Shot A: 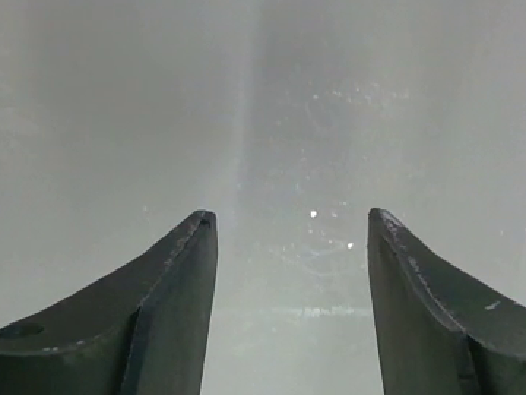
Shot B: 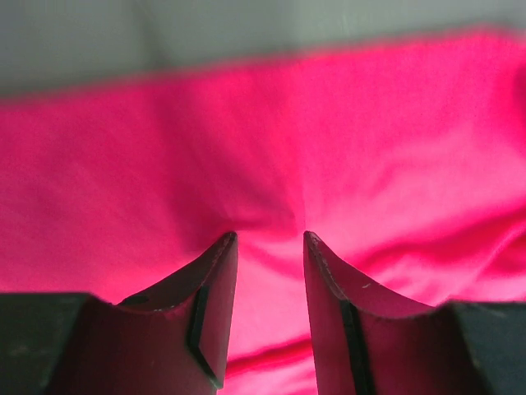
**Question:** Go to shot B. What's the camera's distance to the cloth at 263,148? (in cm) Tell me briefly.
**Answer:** Looks like 12.3 centimeters.

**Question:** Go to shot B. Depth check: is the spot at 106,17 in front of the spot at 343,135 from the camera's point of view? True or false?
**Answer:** True.

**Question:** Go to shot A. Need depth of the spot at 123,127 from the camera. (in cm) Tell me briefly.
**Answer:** I'd say 19.7 centimeters.

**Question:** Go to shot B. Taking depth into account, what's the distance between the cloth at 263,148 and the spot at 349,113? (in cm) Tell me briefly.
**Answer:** Approximately 3.6 centimeters.

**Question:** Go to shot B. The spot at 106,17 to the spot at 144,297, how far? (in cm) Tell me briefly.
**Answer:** 7.3 centimeters or so.

